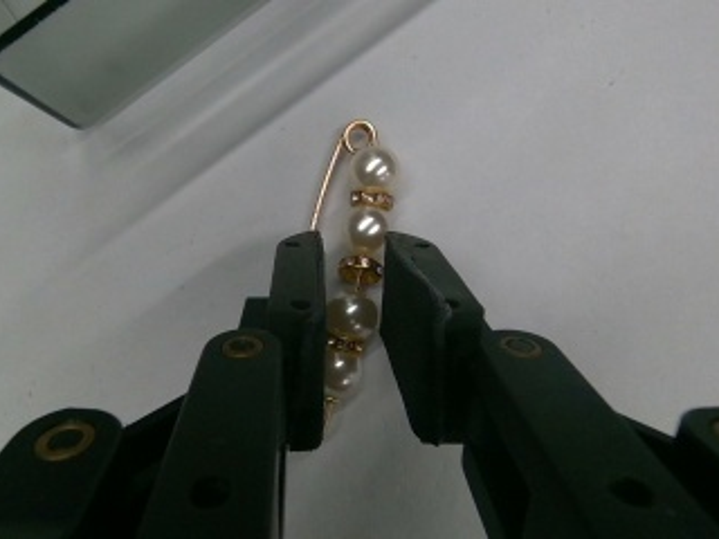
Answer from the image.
**is the camera less than 18 cm away from the spot at x=75, y=167
(1) Yes
(2) No**
1

**From this vantage point, how far off is the spot at x=459, y=194?
(1) 21 cm
(2) 38 cm
(3) 12 cm
(4) 69 cm**
3

**What's the camera's distance to the spot at x=497, y=387?
(1) 7 cm
(2) 4 cm
(3) 3 cm**
1

